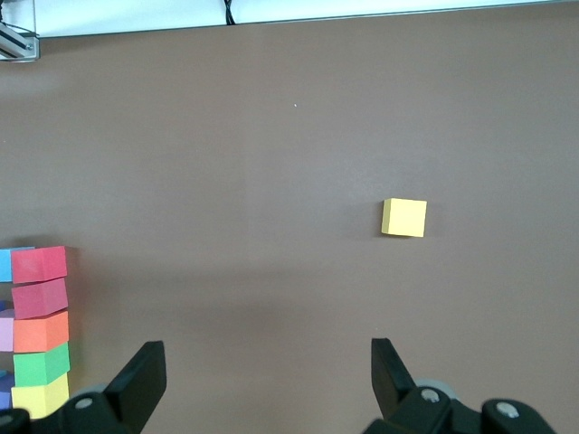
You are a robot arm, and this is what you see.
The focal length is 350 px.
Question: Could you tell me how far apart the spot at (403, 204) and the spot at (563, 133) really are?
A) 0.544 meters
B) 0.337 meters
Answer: B

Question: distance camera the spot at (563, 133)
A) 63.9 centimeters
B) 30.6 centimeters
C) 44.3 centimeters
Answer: A

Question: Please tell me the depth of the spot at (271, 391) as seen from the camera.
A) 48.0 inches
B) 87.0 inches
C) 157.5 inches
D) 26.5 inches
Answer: D

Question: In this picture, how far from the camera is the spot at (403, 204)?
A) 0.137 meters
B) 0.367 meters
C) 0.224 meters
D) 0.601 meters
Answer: D

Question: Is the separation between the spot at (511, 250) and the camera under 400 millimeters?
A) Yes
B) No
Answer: B

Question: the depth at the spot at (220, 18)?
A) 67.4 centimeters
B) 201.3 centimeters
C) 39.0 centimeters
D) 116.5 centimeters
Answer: A

